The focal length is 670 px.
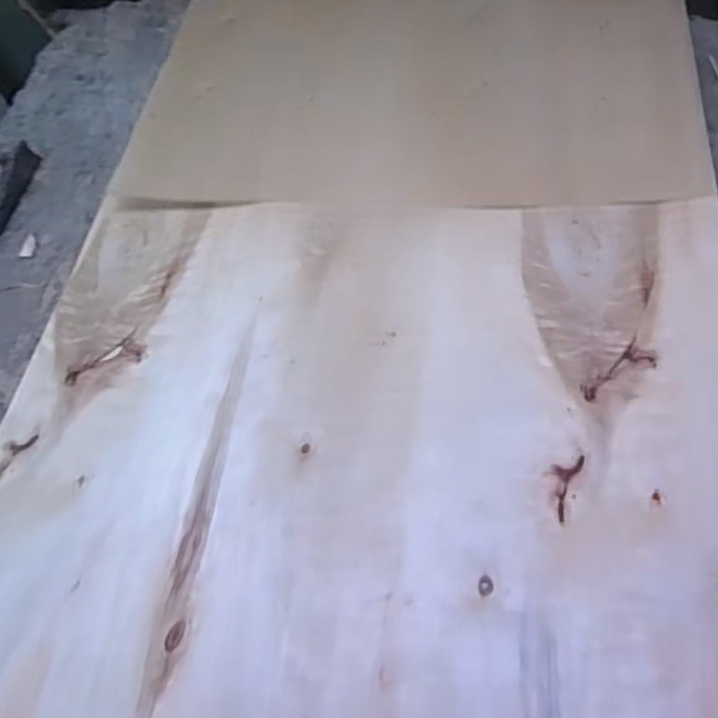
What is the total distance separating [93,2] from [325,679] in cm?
129.4

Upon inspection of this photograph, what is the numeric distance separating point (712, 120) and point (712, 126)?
0.011m

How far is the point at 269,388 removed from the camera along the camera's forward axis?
2.547 feet

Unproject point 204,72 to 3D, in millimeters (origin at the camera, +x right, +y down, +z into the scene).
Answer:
(-237, -455, 1049)

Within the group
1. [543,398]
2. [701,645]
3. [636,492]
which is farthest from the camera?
[543,398]

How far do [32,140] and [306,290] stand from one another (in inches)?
23.22

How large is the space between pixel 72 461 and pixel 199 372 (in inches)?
6.20

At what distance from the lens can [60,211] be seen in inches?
40.27

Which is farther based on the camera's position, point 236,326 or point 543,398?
point 236,326

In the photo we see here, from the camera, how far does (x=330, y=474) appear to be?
722 millimetres

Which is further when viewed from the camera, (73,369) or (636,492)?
(73,369)

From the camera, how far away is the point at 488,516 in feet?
2.181

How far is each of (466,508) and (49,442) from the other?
0.468 meters

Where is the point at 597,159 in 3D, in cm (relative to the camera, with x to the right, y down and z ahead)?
(31.9, -26.8, 83.4)

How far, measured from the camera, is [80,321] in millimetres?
875

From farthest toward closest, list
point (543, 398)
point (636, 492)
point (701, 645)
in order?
point (543, 398), point (636, 492), point (701, 645)

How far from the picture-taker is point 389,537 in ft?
2.233

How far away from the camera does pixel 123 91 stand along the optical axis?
1.117 m

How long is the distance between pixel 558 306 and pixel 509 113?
32.0 cm

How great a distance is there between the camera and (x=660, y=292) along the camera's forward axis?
72.2cm

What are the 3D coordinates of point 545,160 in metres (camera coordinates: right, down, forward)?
(0.253, -0.271, 0.854)

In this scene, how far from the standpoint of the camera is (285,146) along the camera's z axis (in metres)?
0.937

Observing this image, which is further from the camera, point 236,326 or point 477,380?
point 236,326
